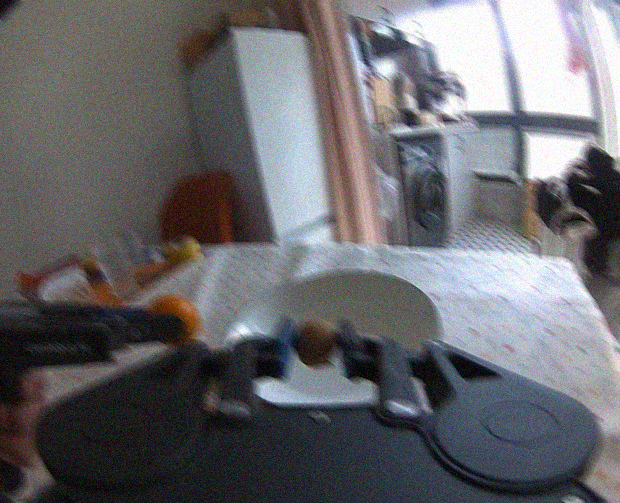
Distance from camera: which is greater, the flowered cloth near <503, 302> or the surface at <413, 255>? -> The surface at <413, 255>
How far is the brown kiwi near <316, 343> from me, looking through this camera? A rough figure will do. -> ~12 centimetres
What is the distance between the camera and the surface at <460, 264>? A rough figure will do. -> ~40 centimetres
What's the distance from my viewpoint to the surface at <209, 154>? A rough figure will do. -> ~126 centimetres
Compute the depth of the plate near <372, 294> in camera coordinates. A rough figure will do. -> ~33 centimetres
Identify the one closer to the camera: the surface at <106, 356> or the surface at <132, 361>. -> The surface at <106, 356>
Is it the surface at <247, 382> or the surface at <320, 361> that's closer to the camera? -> The surface at <247, 382>
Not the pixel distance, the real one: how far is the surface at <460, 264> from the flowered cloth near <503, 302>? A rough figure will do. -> ~12 centimetres
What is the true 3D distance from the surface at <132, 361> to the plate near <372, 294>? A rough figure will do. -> ~32 centimetres
